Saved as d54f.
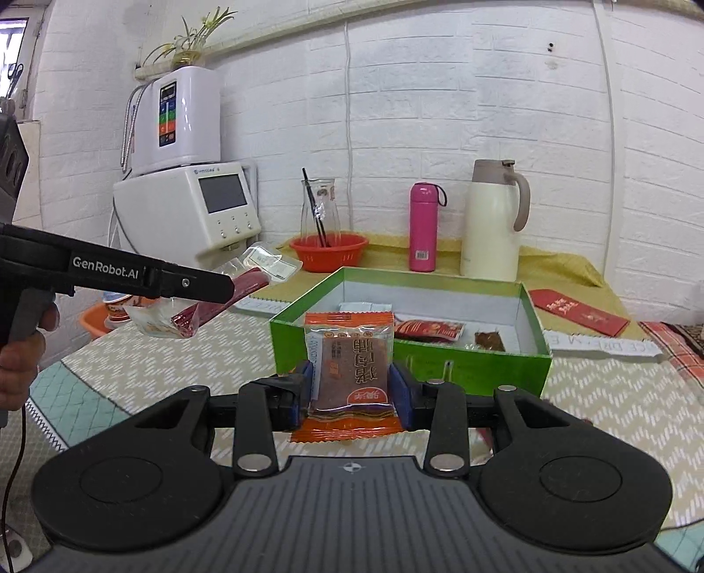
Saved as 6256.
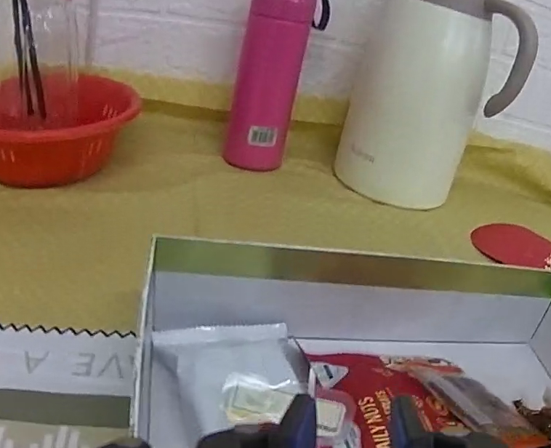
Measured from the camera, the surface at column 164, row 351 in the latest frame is 29 cm away.
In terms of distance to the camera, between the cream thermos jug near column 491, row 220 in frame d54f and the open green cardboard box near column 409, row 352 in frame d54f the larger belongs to the cream thermos jug.
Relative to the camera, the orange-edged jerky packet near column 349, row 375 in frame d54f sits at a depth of 14 cm.
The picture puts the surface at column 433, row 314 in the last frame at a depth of 34 cm.
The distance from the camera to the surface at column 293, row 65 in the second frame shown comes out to 52 cm.
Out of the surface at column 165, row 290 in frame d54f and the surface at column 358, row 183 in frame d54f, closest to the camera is the surface at column 165, row 290 in frame d54f.
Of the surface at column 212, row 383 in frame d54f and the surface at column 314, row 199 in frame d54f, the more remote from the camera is the surface at column 314, row 199 in frame d54f.
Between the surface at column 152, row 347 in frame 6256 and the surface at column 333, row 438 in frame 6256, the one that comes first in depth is the surface at column 333, row 438 in frame 6256.
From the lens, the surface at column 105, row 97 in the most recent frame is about 53 cm away.
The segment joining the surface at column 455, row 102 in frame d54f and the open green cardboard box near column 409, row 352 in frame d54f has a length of 64 cm.
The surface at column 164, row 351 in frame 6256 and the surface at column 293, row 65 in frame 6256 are 33 cm apart.
